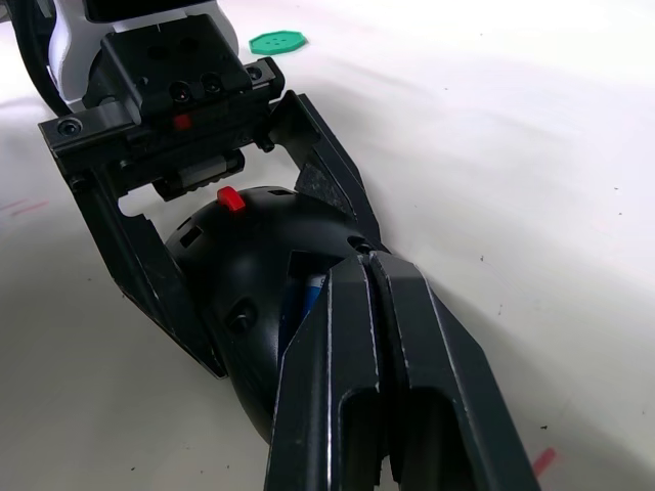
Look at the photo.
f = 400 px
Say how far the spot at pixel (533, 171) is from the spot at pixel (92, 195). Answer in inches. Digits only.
6.8

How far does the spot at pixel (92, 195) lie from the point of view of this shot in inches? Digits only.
4.8

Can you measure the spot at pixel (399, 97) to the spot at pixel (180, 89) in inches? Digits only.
5.9

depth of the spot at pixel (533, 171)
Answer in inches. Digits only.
6.9

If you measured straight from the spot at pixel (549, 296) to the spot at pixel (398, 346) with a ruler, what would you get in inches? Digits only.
3.4

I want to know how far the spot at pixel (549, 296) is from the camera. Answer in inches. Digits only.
5.0

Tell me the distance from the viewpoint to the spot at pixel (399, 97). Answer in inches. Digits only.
9.5

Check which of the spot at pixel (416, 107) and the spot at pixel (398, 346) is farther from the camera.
spot at pixel (416, 107)

